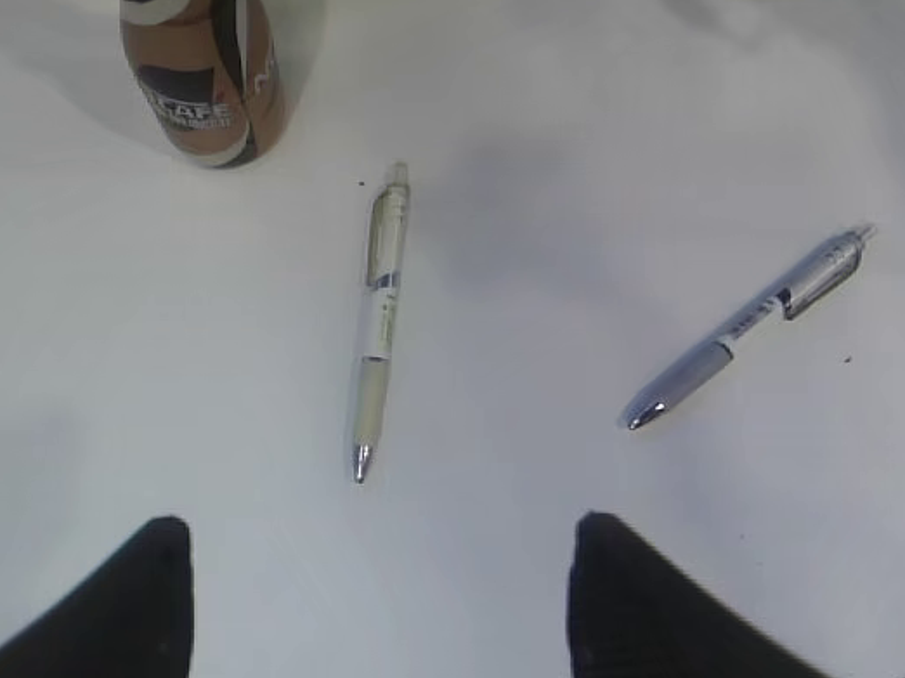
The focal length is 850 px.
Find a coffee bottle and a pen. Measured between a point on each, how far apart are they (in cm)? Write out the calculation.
Coffee bottle: pixel (196, 32), depth ≈ 30.1 cm
Pen: pixel (833, 262), depth ≈ 38.4 cm
Offset across the image ≈ 27.7 cm
Depth offset = 38.4 - 30.1 = 8.3 cm
Straight-line distance = √(offset across the image² + depth offset²) = √(27.7² + 8.3²) = 28.9 cm
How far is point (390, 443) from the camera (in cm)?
37.4
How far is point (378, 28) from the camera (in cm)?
41.6
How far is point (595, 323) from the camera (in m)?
0.386
